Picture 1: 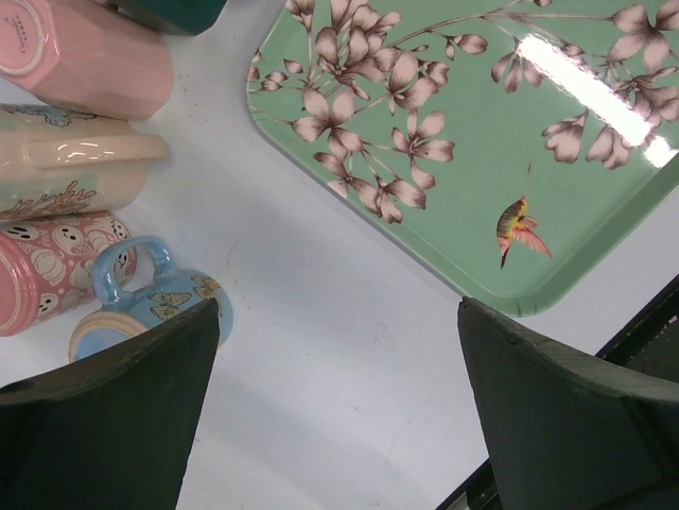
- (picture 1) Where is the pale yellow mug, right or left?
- left
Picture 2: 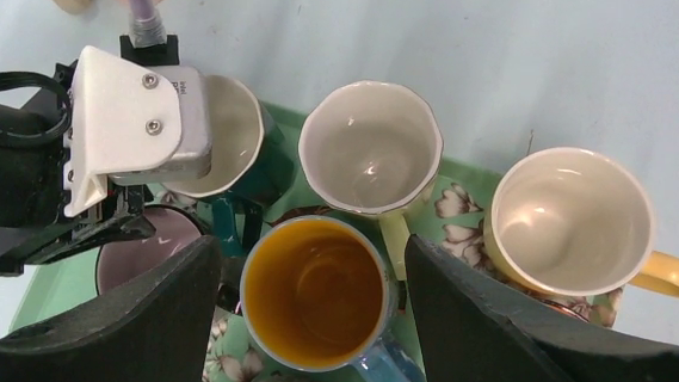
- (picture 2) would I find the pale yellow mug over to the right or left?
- right
